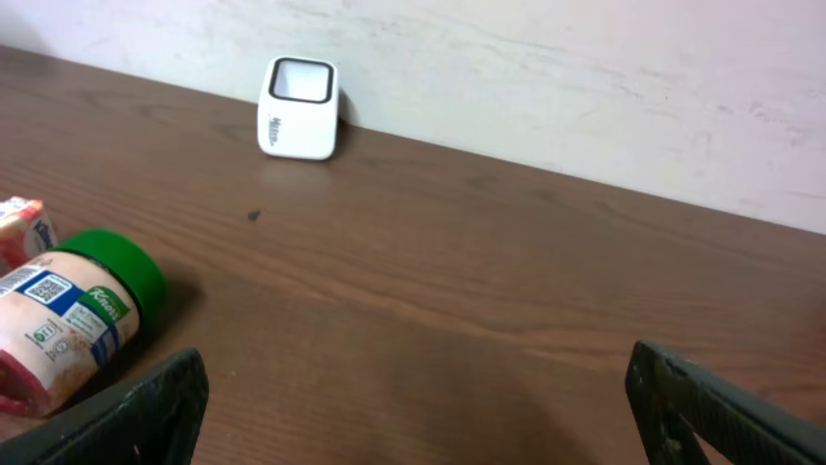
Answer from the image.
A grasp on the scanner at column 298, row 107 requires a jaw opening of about 0.089 m.
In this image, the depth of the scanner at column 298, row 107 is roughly 0.470 m.
